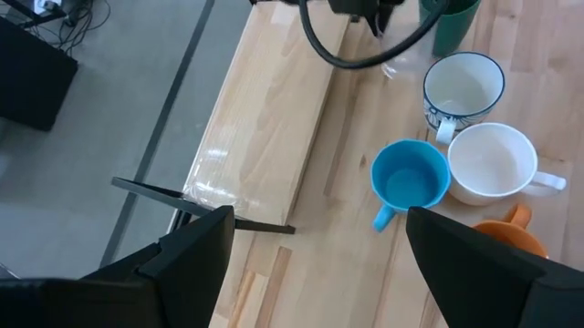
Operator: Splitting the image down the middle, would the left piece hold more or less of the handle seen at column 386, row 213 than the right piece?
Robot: Less
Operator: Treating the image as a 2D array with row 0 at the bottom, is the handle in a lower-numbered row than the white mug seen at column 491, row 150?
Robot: Yes
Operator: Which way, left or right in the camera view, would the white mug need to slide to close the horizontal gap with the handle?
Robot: Left
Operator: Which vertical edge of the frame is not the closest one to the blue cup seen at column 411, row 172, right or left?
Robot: Left
